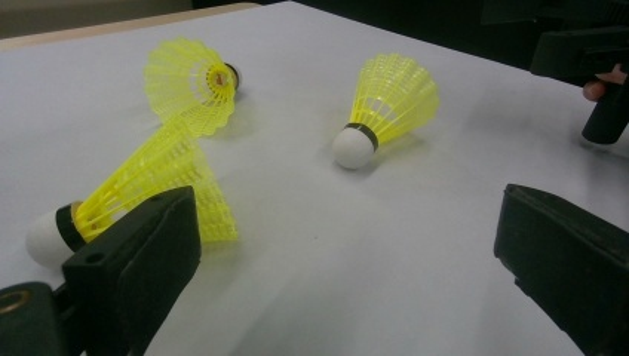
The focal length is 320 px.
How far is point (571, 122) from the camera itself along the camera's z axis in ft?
1.012

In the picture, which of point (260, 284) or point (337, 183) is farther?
point (337, 183)

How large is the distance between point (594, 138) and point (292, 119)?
0.806ft

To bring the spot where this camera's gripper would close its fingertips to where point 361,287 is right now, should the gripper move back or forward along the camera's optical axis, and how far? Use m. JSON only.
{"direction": "forward", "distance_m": 0.039}

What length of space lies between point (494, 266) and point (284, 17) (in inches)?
17.30

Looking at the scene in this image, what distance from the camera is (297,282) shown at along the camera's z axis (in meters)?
0.151

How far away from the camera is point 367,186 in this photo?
208 mm

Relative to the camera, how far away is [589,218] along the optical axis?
0.070 meters

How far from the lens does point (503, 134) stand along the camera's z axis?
0.276 metres

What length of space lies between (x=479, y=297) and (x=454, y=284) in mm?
12

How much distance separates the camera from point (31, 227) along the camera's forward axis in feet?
0.434

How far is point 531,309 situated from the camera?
0.502 ft

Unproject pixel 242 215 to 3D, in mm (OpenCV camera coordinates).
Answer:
(-40, 21, 178)

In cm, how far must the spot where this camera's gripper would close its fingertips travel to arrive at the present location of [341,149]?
9.8

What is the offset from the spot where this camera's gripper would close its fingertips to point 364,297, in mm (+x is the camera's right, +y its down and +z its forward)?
(13, 48, 35)

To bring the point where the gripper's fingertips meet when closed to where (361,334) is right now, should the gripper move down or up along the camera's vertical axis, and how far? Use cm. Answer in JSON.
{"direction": "down", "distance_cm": 5.9}

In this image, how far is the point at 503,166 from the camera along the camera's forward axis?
240mm

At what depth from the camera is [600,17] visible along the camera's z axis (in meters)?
0.210

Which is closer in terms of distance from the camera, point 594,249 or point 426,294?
point 594,249

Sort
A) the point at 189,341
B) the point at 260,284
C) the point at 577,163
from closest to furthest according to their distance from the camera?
the point at 189,341 < the point at 260,284 < the point at 577,163

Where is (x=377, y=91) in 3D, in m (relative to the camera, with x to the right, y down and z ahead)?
(0.042, -0.059, 0.218)

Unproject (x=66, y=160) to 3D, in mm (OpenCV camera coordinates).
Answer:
(-155, -11, 198)

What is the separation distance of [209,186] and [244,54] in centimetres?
26.0

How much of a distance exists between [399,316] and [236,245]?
0.278ft

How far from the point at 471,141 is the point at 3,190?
31.2cm

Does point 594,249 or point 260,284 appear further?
point 260,284

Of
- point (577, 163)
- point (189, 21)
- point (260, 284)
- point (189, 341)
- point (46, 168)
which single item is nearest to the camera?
point (189, 341)
